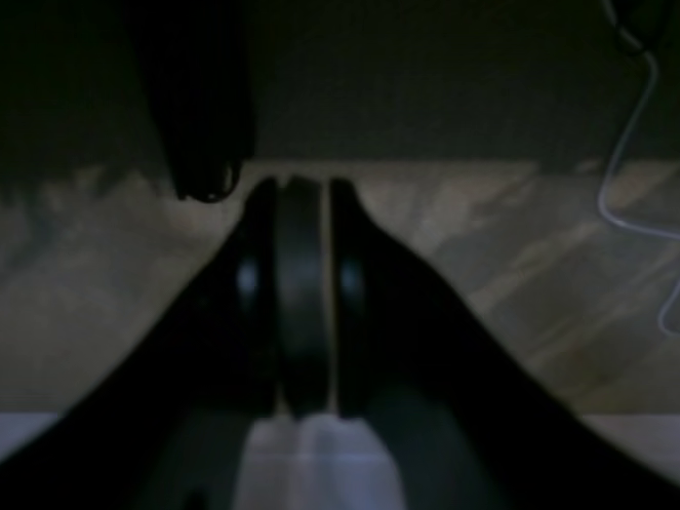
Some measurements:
> Please tell me the depth of the spot at pixel x=575, y=318 as seen from the camera.
108.6 centimeters.
> Judge whether the spot at pixel x=634, y=358 lies more than 300 centimeters away from the camera. Yes or no?
No.
> If you stretched a string from the spot at pixel x=547, y=265 straight to the spot at pixel x=474, y=65, how long would it be?
41.4 centimeters.
